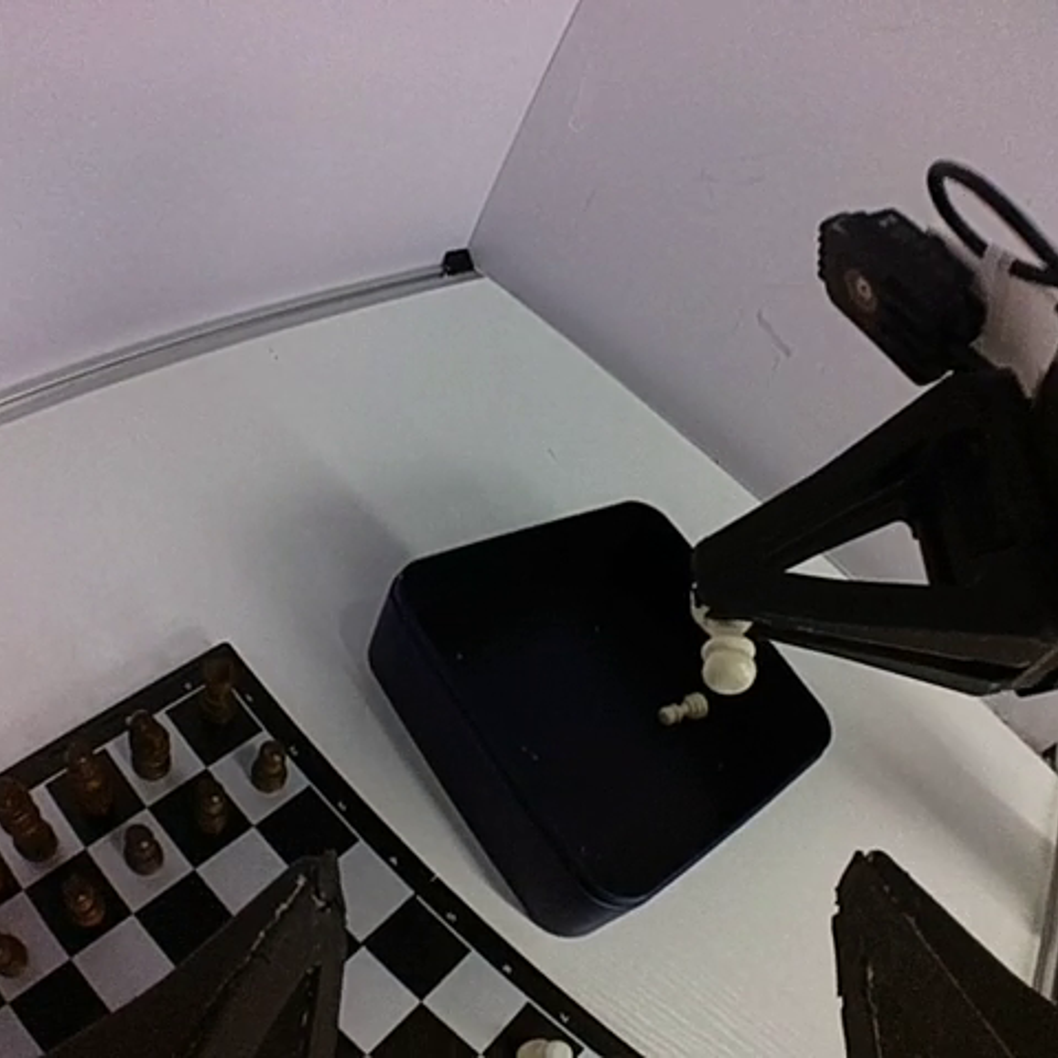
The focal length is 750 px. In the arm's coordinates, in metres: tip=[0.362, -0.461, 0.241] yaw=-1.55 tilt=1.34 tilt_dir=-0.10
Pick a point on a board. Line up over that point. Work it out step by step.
Board: pixel (433, 981)
Where the gripper would land: below the picture
Gap right in the picture ≈ 0.032 m
Gap up in the picture ≈ 0.036 m
Picture right, in the arm's axes = (cos(yaw), sin(yaw)) = (cos(-1.55), sin(-1.55)) = (0.021, -1.000)
Picture up, in the arm's axes = (-sin(yaw), cos(yaw)) = (1.000, 0.021)
Move = gap right · picture right + gap up · picture up = 0.032 · (0.021, -1.000) + 0.036 · (1.000, 0.021) = (0.037, -0.031) m
New position = tip + move = (0.362, -0.461) + (0.037, -0.031) = (0.399, -0.492) m
Distance to move = √(0.037² + (-0.031)²) = 0.048 m
Lined up before the move (within 0.02 m)? 0.048 ≥ 0.02, so no
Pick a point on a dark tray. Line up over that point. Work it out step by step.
Dark tray: pixel (527, 655)
Where the gripper would land: below the picture
Gap right in the picture ≈ 0.064 m
Gap up in the picture ≈ 0.222 m
Picture right, in the arm's axes = (cos(yaw), sin(yaw)) = (cos(-1.55), sin(-1.55)) = (0.021, -1.000)
Picture up, in the arm's axes = (-sin(yaw), cos(yaw)) = (1.000, 0.021)
Move = gap right · picture right + gap up · picture up = 0.064 · (0.021, -1.000) + 0.222 · (1.000, 0.021) = (0.223, -0.059) m
New position = tip + move = (0.362, -0.461) + (0.223, -0.059) = (0.585, -0.520) m
Distance to move = √(0.223² + (-0.059)²) = 0.231 m
Lined up before the move (within 0.02 m)? 0.231 ≥ 0.02, so no
